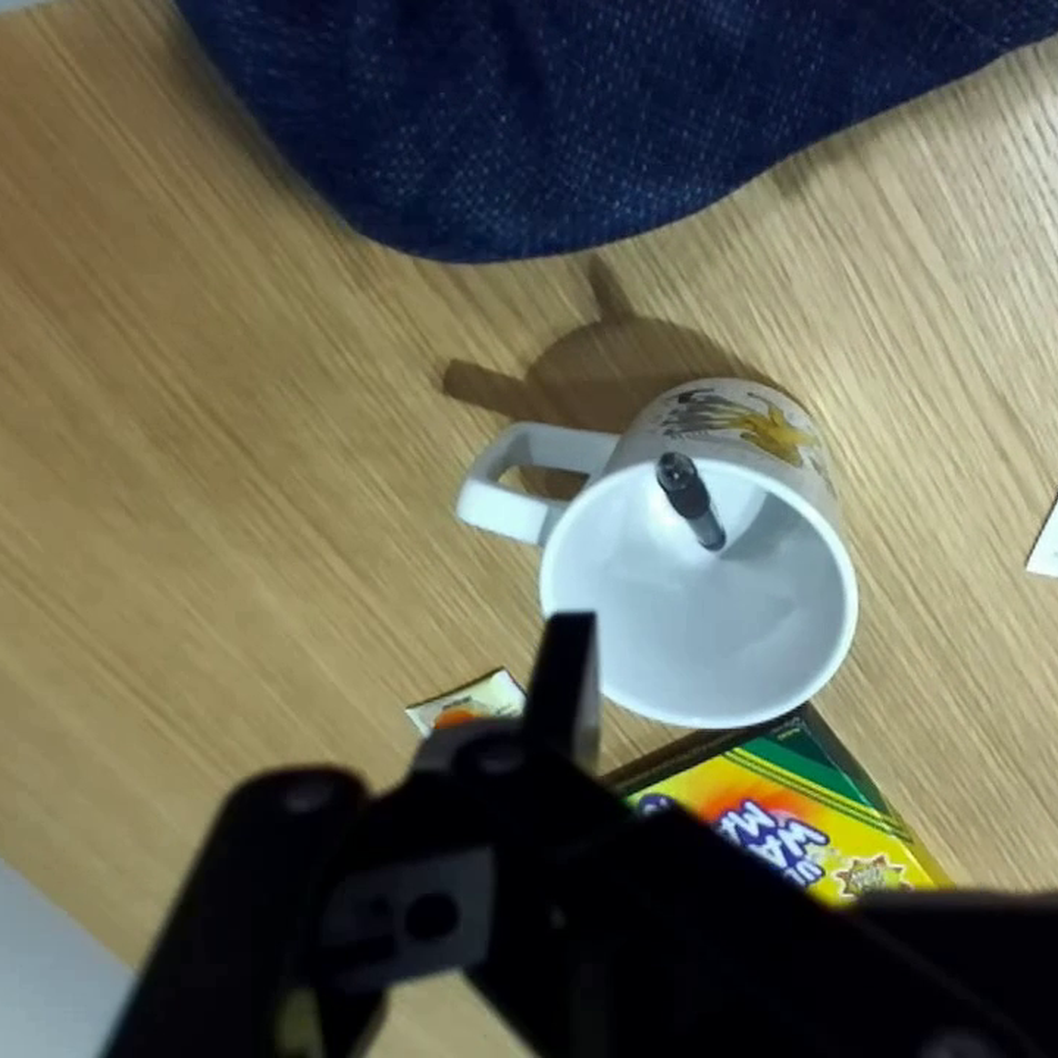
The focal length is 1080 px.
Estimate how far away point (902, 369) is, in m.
0.37
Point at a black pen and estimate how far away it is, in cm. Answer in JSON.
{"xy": [689, 498], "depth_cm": 30.6}
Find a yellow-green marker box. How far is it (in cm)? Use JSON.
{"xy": [791, 816], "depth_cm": 45.9}
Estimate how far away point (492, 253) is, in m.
0.31
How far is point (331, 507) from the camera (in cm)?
43.2
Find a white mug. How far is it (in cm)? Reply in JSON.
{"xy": [695, 619], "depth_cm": 37.7}
